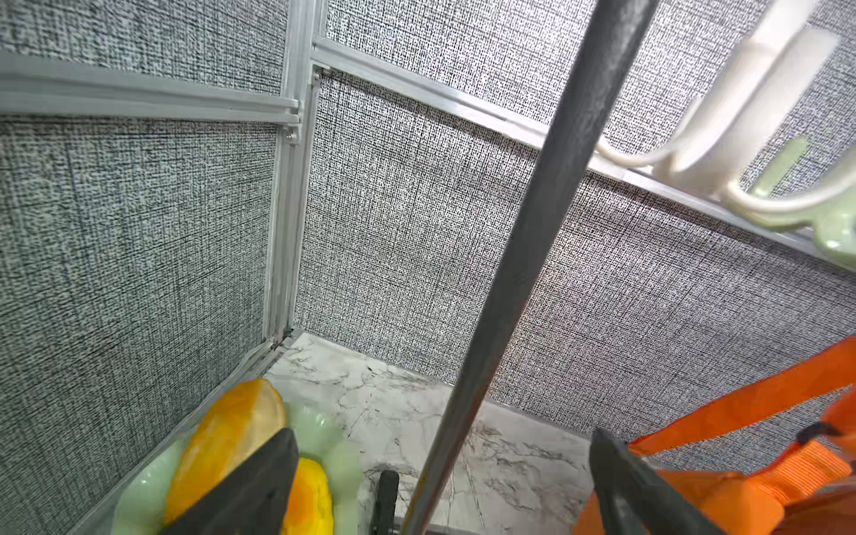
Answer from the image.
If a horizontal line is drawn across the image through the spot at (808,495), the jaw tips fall above it.
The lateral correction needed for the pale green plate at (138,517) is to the left.
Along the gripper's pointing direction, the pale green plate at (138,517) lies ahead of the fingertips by 9 centimeters.
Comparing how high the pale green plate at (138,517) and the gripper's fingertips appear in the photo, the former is lower.
